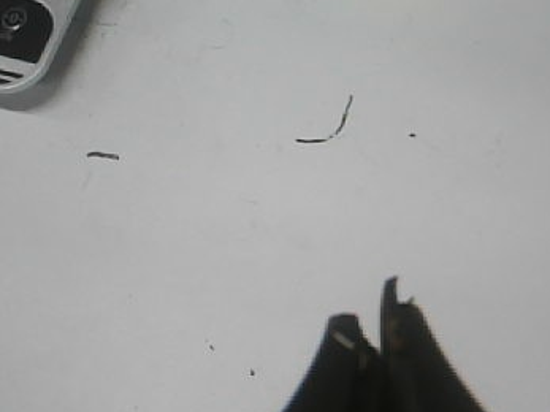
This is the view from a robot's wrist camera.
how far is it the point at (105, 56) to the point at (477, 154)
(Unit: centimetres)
~19.2 cm
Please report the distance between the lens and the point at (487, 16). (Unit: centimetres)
~39.1 cm
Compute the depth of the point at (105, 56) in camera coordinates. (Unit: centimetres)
~40.2 cm
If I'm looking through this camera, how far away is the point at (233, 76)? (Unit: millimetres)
~392 mm
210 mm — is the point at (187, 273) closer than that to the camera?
No
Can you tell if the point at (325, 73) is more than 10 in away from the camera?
Yes
